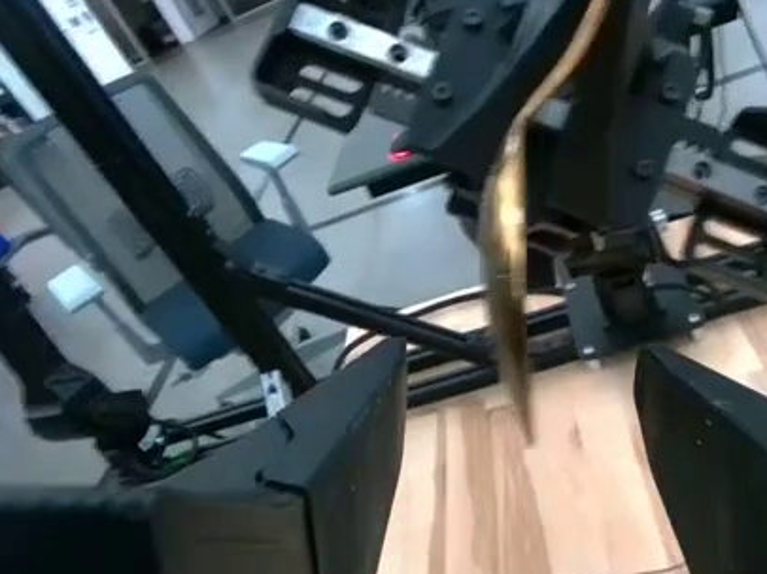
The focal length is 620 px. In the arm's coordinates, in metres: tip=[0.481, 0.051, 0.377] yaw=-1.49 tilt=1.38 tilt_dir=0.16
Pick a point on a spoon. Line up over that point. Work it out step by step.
Spoon: at (514, 282)
Spot straight below the gripper: below the image
Error right in the image ~ -0.001 m
Error up in the image ~ 0.027 m
Image right, in the arm's axes = (cos(yaw), sin(yaw)) = (cos(-1.49), sin(-1.49)) = (0.081, -0.997)
Image up, in the arm's axes = (-sin(yaw), cos(yaw)) = (0.997, 0.081)
Move = error right * image right + error up * image up = -0.001 * (0.081, -0.997) + 0.027 * (0.997, 0.081) = (0.027, 0.003) m
Goal = tip + move = (0.481, 0.051) + (0.027, 0.003) = (0.508, 0.054) m
Distance to move = sqrt(0.027**2 + 0.003**2) = 0.027 m
Lined up before moving (within 0.02 m)? 0.027 >= 0.02, so no
